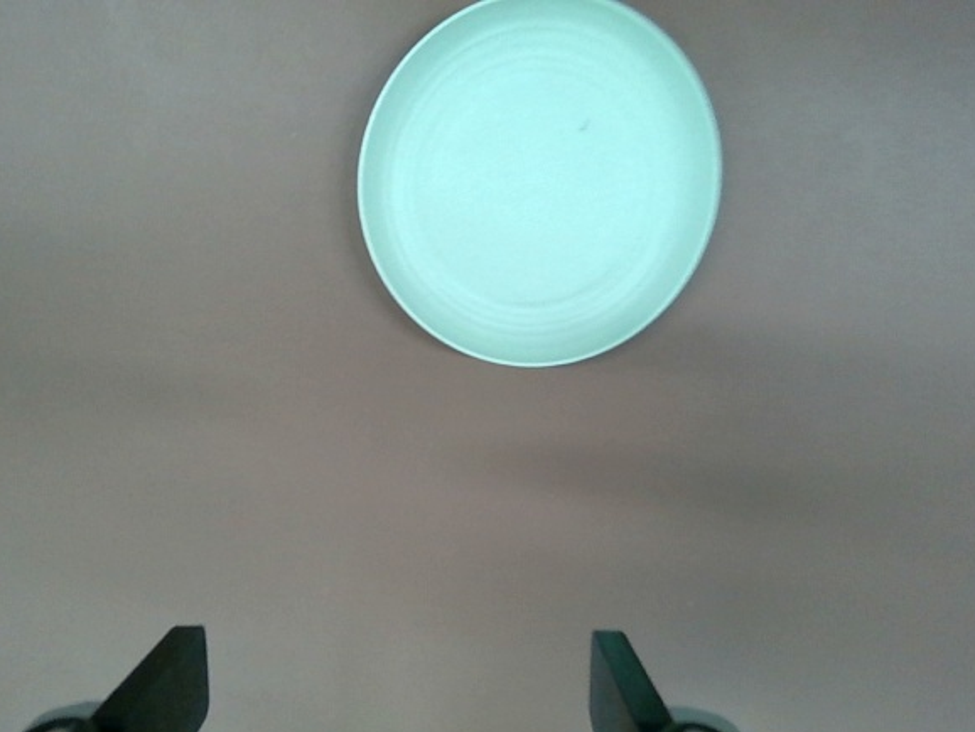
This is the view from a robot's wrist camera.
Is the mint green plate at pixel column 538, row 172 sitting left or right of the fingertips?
right
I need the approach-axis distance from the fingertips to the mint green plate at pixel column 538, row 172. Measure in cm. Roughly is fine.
28
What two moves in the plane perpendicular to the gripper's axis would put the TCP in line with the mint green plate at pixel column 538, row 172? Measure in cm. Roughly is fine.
right: 7, up: 18
